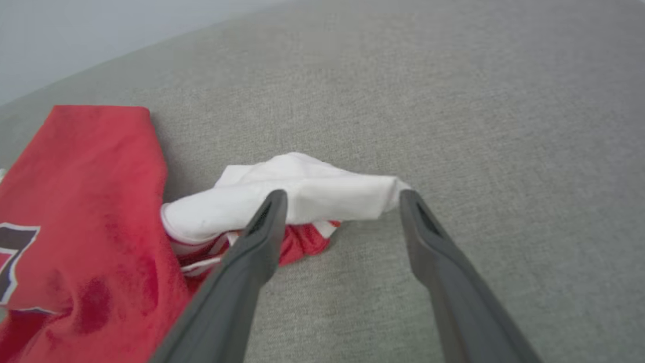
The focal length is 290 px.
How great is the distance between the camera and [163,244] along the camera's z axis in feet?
0.45

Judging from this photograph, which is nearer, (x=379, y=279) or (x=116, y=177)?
(x=379, y=279)

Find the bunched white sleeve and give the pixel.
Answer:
(311, 191)

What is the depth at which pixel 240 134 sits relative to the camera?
0.713 ft

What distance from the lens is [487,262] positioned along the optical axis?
0.438 feet

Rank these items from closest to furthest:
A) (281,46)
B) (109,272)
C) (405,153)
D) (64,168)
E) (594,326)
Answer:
(594,326) < (109,272) < (405,153) < (64,168) < (281,46)

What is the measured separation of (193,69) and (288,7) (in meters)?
0.13

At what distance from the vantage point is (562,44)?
0.19 m

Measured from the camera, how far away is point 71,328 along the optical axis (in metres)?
0.14

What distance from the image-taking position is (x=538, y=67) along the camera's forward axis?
0.19 meters

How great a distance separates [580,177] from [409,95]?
0.11 meters

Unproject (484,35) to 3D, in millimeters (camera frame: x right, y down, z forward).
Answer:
(130, -118, 217)

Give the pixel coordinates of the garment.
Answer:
[85, 196]

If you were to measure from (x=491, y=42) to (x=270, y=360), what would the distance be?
262 mm

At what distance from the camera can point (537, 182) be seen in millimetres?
145

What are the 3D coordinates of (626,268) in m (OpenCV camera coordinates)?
(0.138, 0.040, 0.115)

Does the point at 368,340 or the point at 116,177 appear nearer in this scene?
the point at 368,340

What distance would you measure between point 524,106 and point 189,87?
10.92 inches

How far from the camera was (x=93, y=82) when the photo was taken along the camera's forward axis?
0.35 meters
